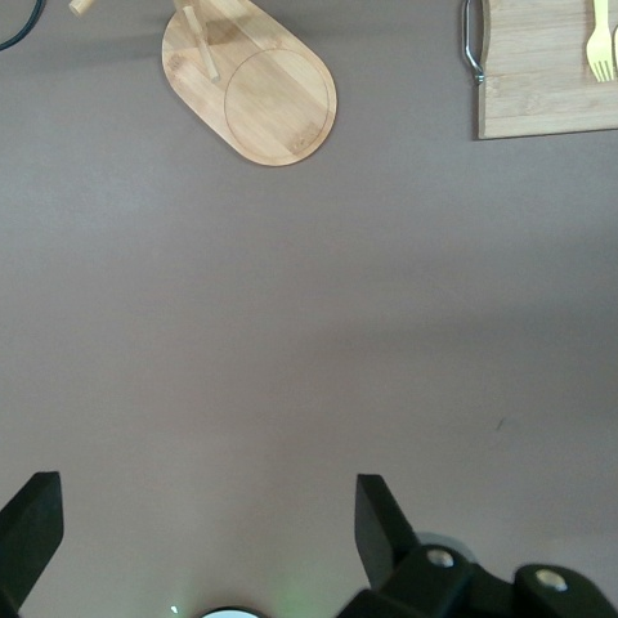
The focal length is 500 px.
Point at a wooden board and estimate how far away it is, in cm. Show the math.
Position in the image: (271, 103)
Endpoints: (207, 124), (289, 33)
Apparent size = sqrt((289 - 207)**2 + (124 - 33)**2) = 122 px
Actual size ~ 13.5 cm
Distance from the camera = focal length * actual size / apparent size = 500 * 13.5 / 122 = 55.3 cm
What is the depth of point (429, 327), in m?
0.62
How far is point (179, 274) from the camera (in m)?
0.62
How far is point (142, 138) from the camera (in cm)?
58.9
